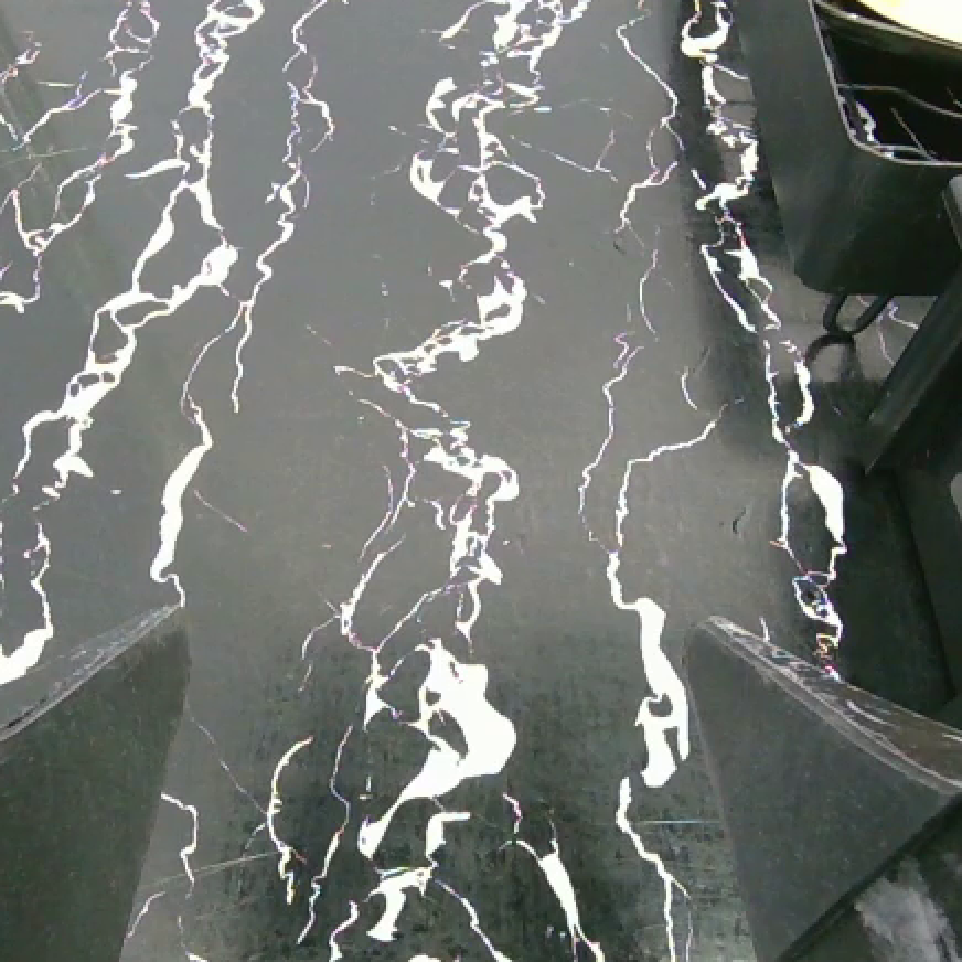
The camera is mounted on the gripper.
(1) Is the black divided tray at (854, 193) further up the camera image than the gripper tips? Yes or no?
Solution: yes
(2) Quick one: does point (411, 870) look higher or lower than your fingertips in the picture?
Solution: lower
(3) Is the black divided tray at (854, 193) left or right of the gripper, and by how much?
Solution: right by 4.5 in
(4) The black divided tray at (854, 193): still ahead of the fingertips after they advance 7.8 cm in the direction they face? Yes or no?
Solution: yes
